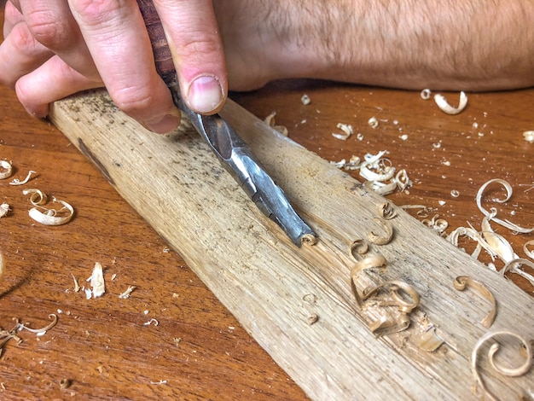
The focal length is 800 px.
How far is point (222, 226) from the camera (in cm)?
35.0
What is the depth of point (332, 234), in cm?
34.2
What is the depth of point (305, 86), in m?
0.45
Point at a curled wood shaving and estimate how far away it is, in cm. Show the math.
Pixel: (396, 295)
Endpoints: (365, 288), (420, 300)
Apparent size = sqrt((420 - 365)^2 + (300 - 288)^2) = 56 px
Actual size ≈ 2.2 cm
Distance from the camera = focal length * actual size / apparent size = 800 * 2.2 / 56 = 31.4 cm
